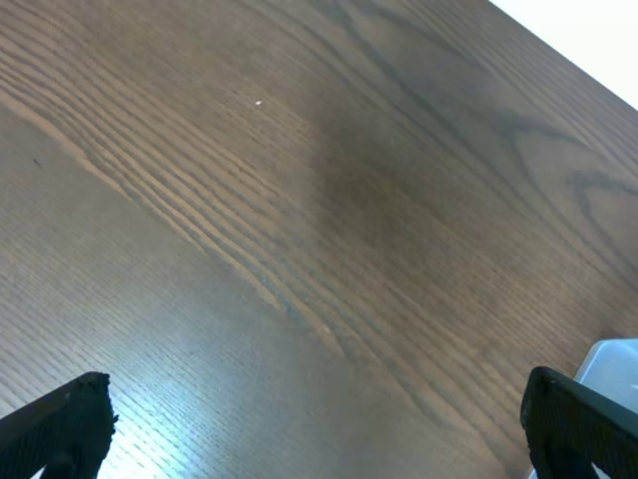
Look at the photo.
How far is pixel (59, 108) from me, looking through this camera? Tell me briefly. In camera coordinates, pixel (59, 108) has a depth of 343mm.
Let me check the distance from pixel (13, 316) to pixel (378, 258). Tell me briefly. The segment joining pixel (13, 316) and pixel (378, 258) has a length of 287mm.
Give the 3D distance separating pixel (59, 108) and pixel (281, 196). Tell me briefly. The vector from pixel (59, 108) to pixel (281, 196) has a length of 194mm.
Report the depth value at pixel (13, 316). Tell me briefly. Pixel (13, 316) lies at roughly 315mm from the camera.
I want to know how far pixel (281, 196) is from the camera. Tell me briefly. Pixel (281, 196) sits 364mm from the camera.
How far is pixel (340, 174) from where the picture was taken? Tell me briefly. The estimated depth of pixel (340, 174) from the camera is 376mm.
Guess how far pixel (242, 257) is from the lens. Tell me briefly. Relative to the camera, pixel (242, 257) sits at a depth of 351mm.
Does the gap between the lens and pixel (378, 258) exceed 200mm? Yes.
